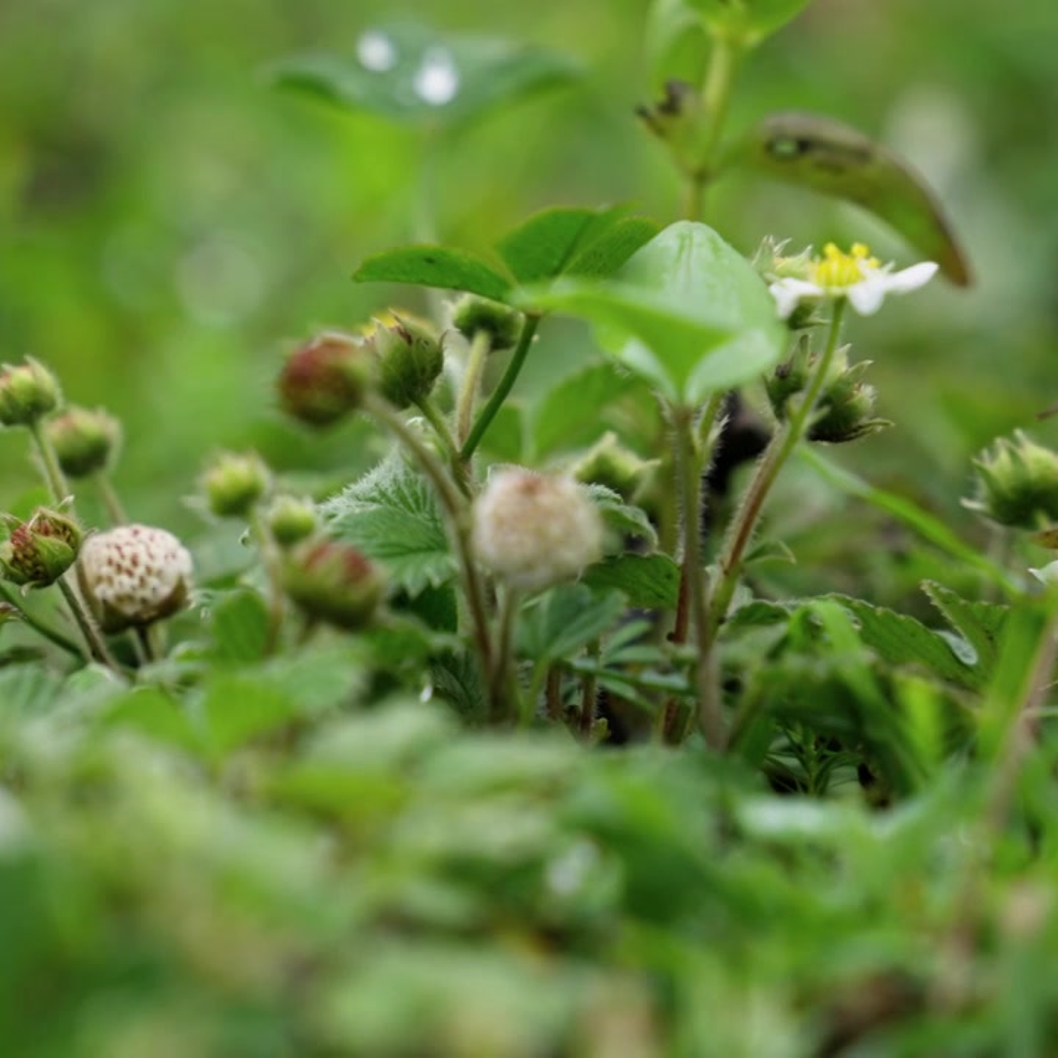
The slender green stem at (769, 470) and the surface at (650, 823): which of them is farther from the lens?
Farther: the slender green stem at (769, 470)
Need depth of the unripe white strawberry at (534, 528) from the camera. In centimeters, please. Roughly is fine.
Estimated at 21 cm.
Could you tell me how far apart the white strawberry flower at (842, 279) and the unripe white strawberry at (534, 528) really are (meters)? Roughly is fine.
Best guess: 0.05 m.
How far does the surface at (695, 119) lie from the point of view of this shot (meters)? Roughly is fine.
Close to 0.27 m.
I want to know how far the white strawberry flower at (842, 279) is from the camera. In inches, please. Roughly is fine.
That's 9 in.
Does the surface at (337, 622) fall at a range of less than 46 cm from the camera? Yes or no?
yes
